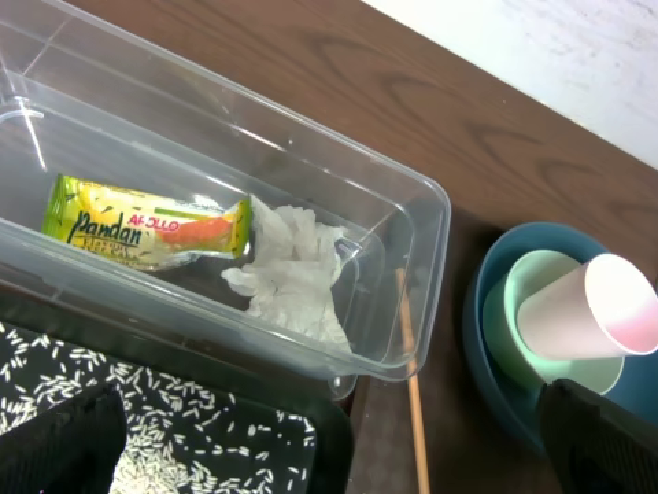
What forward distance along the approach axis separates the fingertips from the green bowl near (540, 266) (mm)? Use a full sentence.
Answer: Ignoring sideways offset, the green bowl near (540, 266) is ahead of the fingertips along the gripper's pointing direction by 254mm.
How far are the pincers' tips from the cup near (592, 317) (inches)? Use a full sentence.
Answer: Measured at the fingertips, my distance to the cup near (592, 317) is 11.0in.
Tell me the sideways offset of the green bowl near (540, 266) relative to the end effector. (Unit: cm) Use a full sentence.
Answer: I need to move sideways to line up with the green bowl near (540, 266), and the move is 17.5cm right.
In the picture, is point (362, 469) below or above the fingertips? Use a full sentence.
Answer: Point (362, 469) appears below the fingertips in the picture.
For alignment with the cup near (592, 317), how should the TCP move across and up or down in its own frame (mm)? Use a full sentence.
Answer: Aligning the claw with the cup near (592, 317) in gripper coordinates takes 182mm right and 106mm down.
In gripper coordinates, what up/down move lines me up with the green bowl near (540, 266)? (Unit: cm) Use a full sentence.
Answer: For the arm to point straight at the green bowl near (540, 266), its up/down shift in the tool frame is 10.4cm down.
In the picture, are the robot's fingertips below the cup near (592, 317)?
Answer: Yes.
